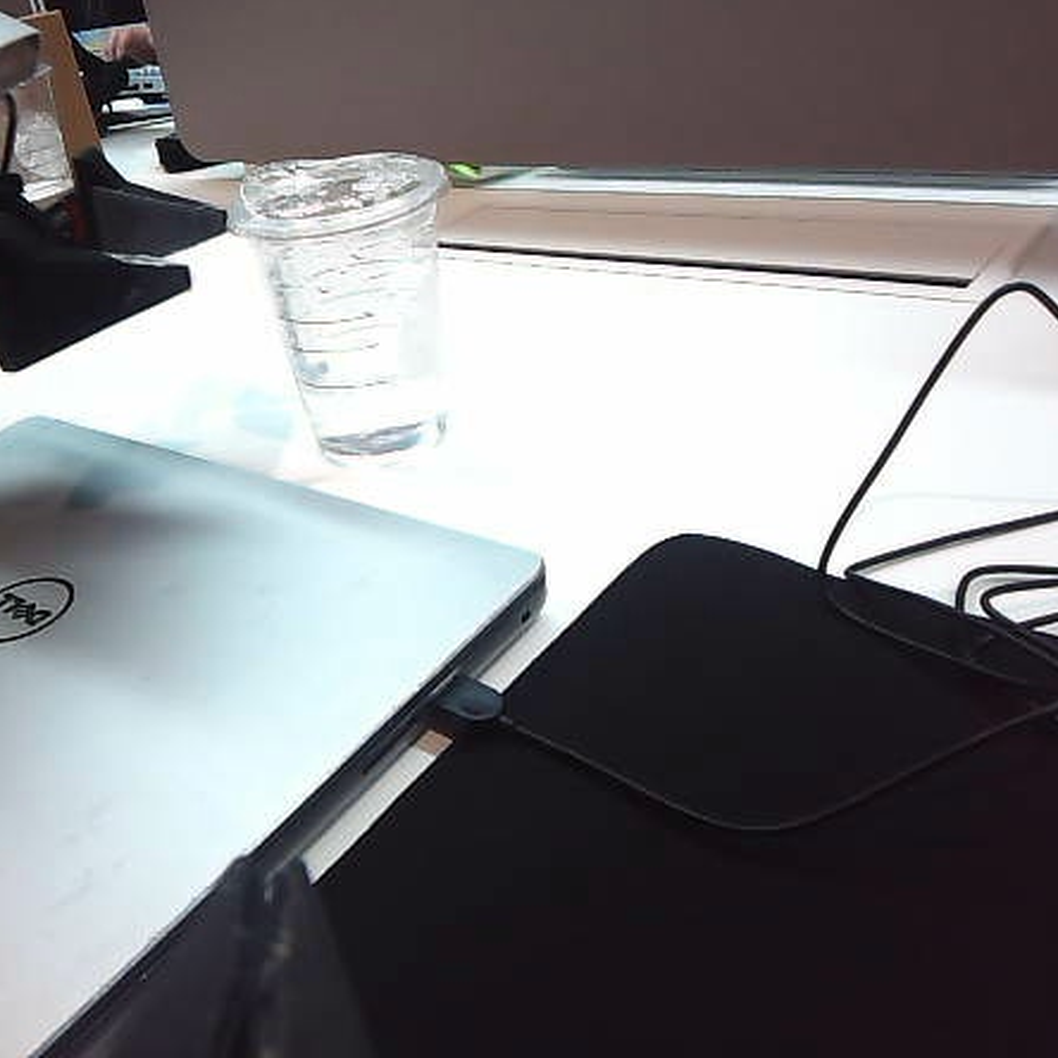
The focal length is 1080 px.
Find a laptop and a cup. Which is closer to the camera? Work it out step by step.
Laptop: pixel (77, 670), depth ≈ 36.1 cm
Cup: pixel (341, 229), depth ≈ 43.0 cm
Comparison: 36.1 < 43.0
Closer: laptop
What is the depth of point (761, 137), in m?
0.714
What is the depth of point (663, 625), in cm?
35.0
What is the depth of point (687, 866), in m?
0.266
